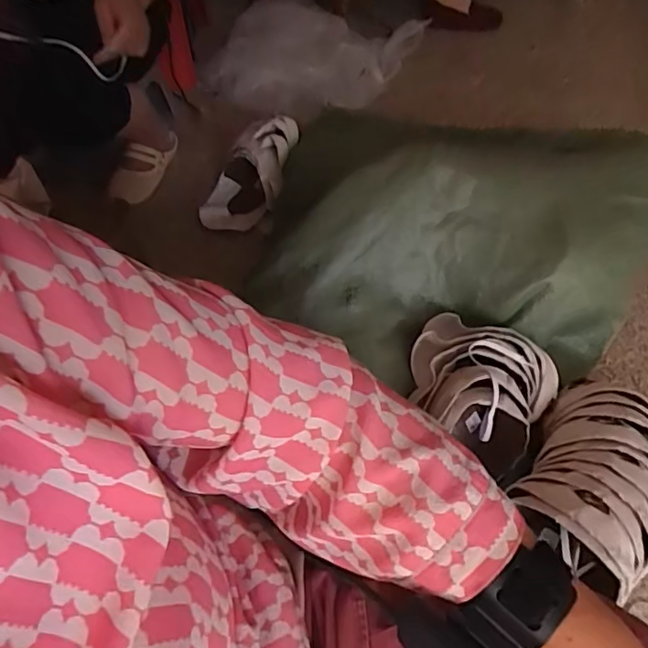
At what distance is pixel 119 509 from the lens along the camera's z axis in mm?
222

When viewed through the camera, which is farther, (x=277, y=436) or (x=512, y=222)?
(x=512, y=222)

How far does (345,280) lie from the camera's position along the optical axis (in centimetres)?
82.6

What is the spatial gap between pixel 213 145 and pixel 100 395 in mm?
1379

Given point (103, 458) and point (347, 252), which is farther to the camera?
point (347, 252)

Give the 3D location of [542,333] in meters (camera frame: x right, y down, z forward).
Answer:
(0.356, 0.016, 0.867)

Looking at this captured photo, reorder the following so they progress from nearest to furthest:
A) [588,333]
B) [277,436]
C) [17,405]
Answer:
[17,405], [277,436], [588,333]

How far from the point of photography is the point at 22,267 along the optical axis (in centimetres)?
18.8

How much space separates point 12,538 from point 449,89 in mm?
1389

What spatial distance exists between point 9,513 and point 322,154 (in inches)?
34.63

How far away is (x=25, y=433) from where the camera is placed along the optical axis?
192mm

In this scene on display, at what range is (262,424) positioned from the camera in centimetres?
26.9

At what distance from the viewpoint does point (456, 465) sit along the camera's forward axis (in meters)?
0.29

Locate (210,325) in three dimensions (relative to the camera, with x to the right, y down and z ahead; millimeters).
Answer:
(-54, 1, 254)

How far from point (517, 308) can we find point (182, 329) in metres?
0.71

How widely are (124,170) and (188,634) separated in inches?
42.08

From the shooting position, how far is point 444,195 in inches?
32.81

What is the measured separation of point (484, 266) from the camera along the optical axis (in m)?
0.84

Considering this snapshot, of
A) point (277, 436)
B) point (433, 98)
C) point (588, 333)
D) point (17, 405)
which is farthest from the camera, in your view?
point (433, 98)

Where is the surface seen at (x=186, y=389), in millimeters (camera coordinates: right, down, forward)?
(-63, 30, 245)

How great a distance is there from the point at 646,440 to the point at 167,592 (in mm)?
703

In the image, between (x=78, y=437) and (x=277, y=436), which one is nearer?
(x=78, y=437)

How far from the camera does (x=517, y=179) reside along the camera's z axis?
0.85 meters
